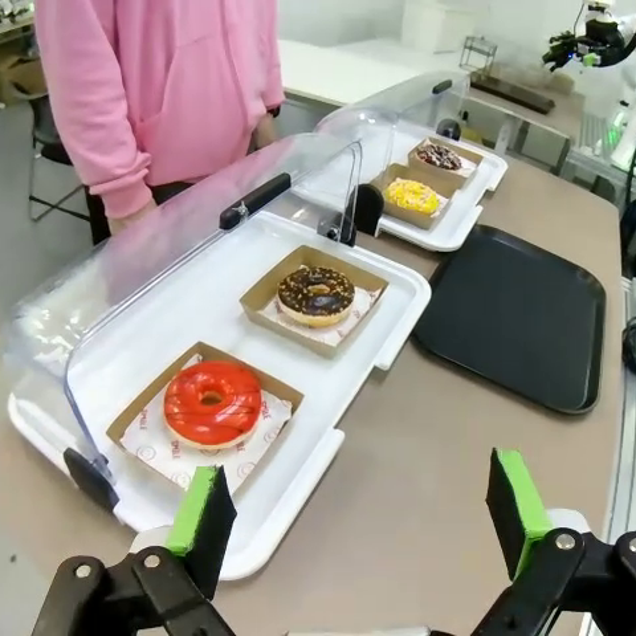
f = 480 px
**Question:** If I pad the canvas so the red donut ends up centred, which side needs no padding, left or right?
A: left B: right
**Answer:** B

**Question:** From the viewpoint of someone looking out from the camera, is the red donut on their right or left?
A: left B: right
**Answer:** A

